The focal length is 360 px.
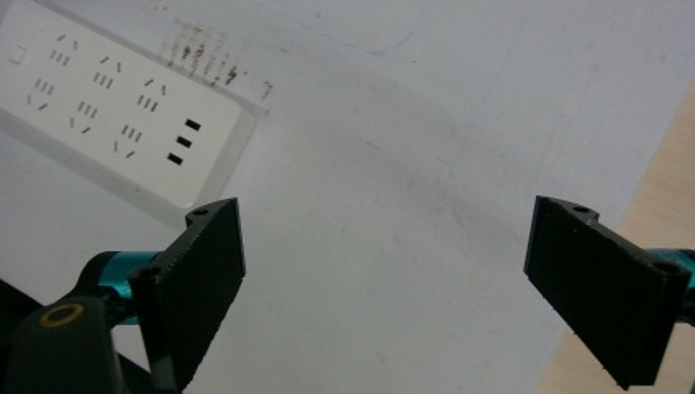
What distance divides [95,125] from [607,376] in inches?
15.97

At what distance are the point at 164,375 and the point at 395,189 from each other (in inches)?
8.36

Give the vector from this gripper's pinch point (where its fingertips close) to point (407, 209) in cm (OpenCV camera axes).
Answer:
(3.5, 0.3, 14.9)

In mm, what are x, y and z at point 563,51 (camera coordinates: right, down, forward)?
(157, -105, 258)

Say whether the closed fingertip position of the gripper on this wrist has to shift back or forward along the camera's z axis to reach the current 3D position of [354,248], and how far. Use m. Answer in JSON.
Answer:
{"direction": "forward", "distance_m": 0.151}

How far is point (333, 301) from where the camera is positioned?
26.2 centimetres

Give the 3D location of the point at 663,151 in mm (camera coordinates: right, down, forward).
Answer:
(220, -31, 246)

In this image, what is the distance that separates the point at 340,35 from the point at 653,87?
22.8 centimetres

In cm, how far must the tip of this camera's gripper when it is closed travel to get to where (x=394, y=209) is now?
15.2

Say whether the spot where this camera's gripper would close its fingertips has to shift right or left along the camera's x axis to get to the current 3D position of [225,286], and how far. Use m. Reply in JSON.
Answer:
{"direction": "left", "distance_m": 0.040}

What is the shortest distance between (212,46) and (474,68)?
208 mm

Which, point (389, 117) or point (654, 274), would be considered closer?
point (654, 274)

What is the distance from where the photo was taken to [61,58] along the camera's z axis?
271mm

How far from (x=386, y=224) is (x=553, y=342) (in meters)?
0.14

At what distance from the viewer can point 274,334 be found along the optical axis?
265mm

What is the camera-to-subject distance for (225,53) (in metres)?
0.29

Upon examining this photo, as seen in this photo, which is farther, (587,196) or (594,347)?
(587,196)

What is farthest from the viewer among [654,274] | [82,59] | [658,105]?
[82,59]

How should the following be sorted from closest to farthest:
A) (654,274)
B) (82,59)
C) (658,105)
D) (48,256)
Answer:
(654,274) < (658,105) < (82,59) < (48,256)

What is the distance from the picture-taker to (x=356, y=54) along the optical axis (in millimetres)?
275

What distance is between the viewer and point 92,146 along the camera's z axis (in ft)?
0.86

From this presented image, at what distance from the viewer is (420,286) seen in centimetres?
25.6

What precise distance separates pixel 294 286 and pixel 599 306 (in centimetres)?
21.6

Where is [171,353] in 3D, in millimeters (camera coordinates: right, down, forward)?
(-33, 29, 66)

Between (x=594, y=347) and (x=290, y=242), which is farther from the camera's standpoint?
(x=290, y=242)

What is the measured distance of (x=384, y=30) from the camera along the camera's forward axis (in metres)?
0.27

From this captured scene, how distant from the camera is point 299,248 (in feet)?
0.88
